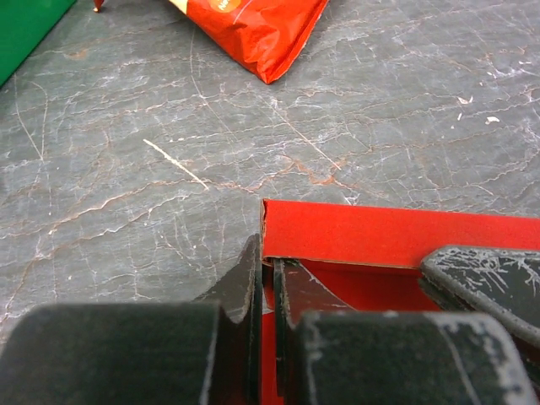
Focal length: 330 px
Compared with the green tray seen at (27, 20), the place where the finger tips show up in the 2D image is lower.
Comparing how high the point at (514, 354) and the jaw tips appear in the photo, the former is lower.
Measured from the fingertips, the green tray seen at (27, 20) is 31 cm away.
